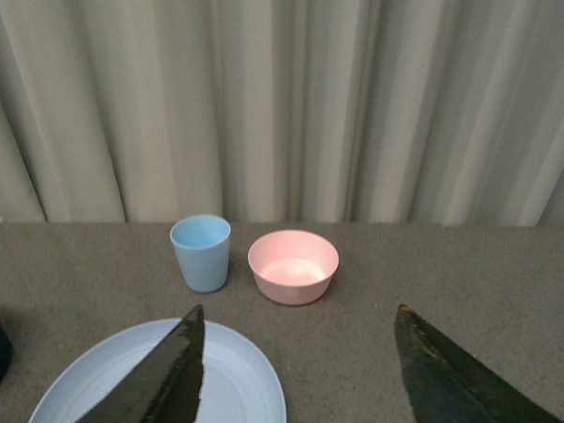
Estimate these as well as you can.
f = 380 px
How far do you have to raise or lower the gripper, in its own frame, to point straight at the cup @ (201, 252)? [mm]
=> The up/down move of the end effector in its own frame that lines it up with the cup @ (201, 252) is 182 mm down.
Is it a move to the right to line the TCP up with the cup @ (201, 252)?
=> Nope
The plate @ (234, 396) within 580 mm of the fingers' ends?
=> Yep
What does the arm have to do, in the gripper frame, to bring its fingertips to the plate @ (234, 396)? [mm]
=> Move the gripper 36 mm to the left, 254 mm down and 160 mm forward.
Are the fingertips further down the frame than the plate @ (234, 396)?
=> Nope.
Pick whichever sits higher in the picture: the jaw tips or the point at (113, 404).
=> The jaw tips are higher in the picture.
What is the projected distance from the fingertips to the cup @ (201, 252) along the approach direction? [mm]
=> 305 mm from the fingertips.
